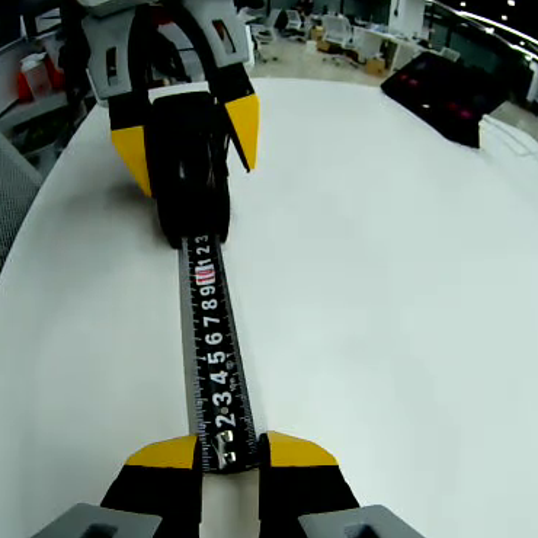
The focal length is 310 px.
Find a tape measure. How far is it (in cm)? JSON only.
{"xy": [226, 432], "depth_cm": 11.7}
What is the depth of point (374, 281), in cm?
17.9
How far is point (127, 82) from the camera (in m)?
0.149
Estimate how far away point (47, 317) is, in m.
0.168
